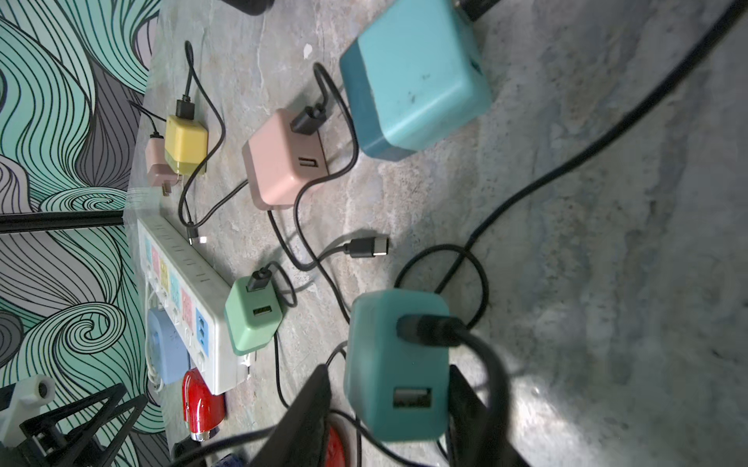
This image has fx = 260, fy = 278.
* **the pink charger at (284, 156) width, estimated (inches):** 1.9
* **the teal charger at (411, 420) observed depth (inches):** 2.8
